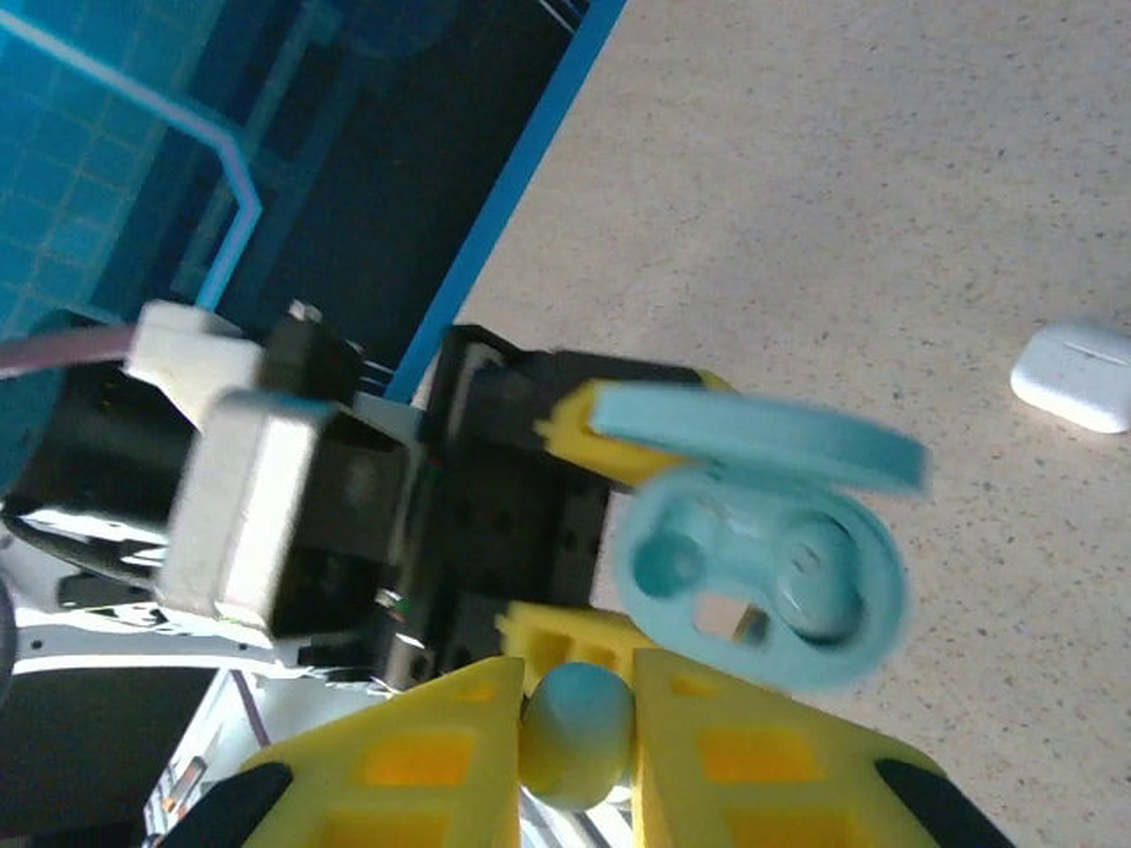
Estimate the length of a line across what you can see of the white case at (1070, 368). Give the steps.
Physical size ≈ 5.0 cm
Opposite edges: (1070, 322), (1070, 421)
Size in the image = 421 - 322 = 99 px
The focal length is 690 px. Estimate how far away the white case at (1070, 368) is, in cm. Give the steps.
Depth = focal length * physical size / size in the image = 690 * 5.0 / 99 = 34.8 cm
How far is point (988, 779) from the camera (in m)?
0.324
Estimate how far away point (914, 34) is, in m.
0.464
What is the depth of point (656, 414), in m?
0.116
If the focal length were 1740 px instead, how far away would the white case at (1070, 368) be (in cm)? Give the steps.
Depth = focal length * physical size / size in the image = 1740 * 5.0 / 99 = 87.9 cm
